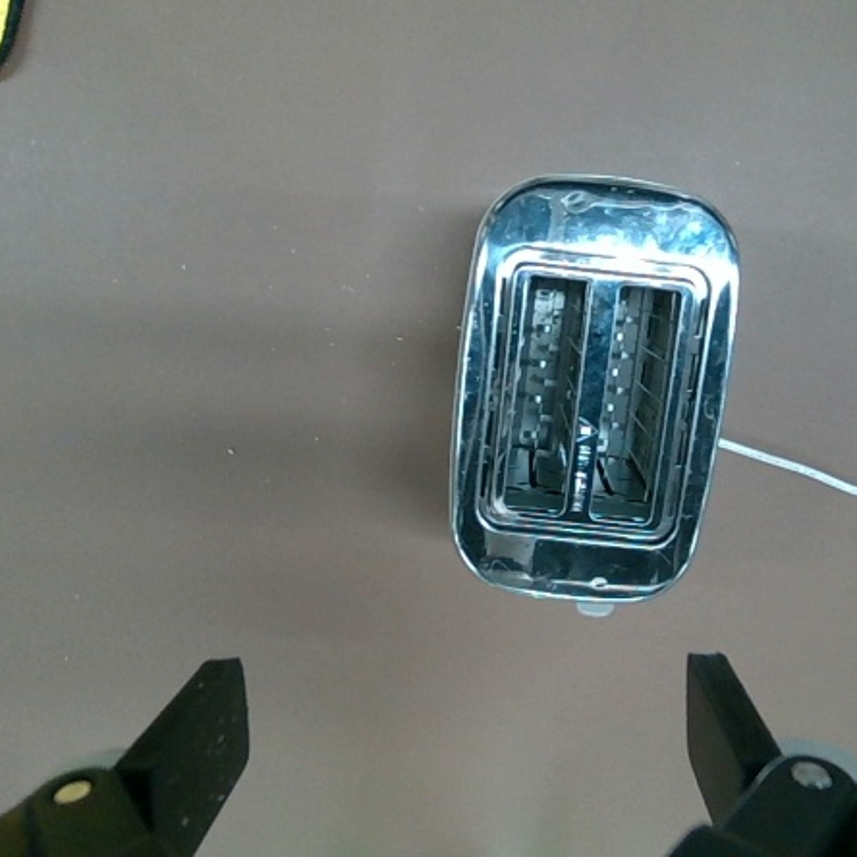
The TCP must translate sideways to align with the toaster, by 6.2 cm to the right.
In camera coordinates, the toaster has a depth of 42.9 cm.
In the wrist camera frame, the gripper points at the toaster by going up.
